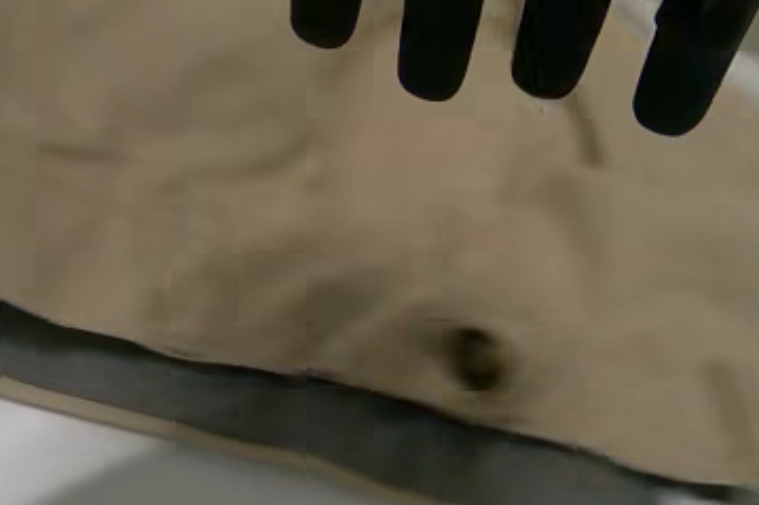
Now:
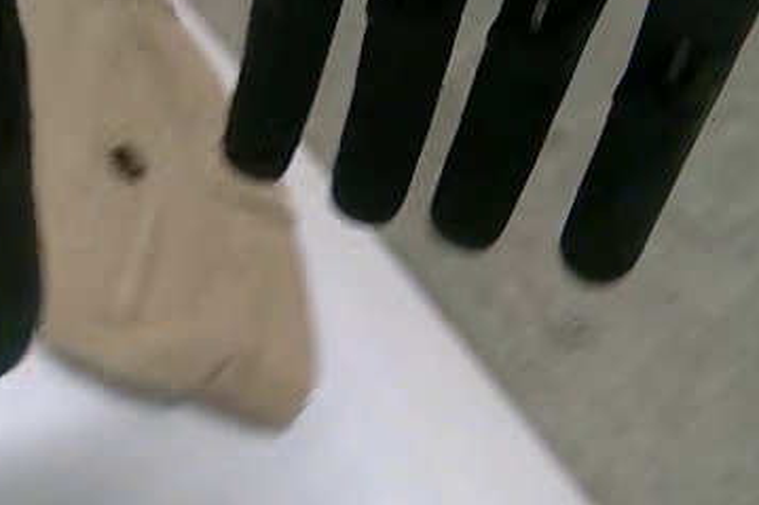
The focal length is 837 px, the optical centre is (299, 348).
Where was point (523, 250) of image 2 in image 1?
out of view
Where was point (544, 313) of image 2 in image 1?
out of view
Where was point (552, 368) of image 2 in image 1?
out of view
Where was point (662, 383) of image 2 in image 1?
out of view
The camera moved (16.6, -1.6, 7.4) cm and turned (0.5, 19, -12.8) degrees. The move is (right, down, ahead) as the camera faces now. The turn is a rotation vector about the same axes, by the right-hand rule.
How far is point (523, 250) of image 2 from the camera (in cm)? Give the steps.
Same point in image 1: out of view, so can't triangulate
Depth by eye ≈ 61.7 cm
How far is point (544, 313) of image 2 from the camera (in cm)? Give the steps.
Same point in image 1: out of view, so can't triangulate
Depth by eye ≈ 61.7 cm
